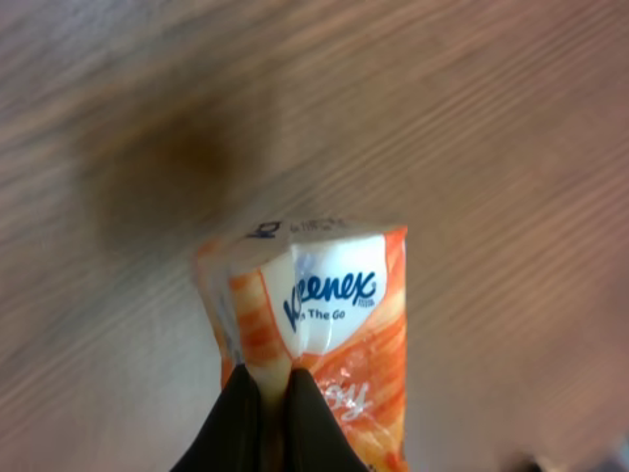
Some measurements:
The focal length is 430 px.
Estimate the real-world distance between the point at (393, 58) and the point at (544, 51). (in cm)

The real-world distance between the point at (393, 58) and the point at (544, 51) is approximately 8.3cm.

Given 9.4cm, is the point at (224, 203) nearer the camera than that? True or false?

false

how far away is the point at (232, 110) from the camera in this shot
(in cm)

The point at (232, 110) sits 16.7cm from the camera.

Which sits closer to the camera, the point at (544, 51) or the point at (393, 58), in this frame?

Out of the point at (544, 51) and the point at (393, 58), closest to the camera is the point at (393, 58).

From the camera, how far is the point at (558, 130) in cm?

Relative to the camera, the point at (558, 130) sits at a depth of 23.4cm.

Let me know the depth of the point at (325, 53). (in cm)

The point at (325, 53) has a depth from the camera of 17.4cm.

